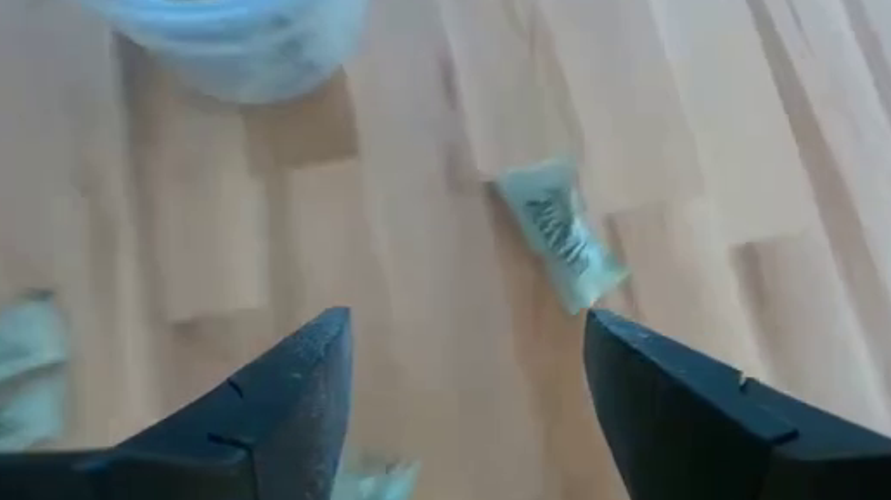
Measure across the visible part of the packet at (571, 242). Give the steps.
Real span ≈ 5.5 cm
Endpoints: (530, 169), (600, 294)
Apparent span = √((600 - 530)² + (294 - 169)²) = 143 px
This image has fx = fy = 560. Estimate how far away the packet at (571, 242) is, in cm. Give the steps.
Depth = focal length · real span / apparent span = 560 · 5.5 / 143 = 21.5 cm
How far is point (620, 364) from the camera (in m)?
0.090
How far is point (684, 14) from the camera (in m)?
0.240
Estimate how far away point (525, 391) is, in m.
0.204
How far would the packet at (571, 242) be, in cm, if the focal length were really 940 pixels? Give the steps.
Depth = focal length · real span / apparent span = 940 · 5.5 / 143 = 36.2 cm
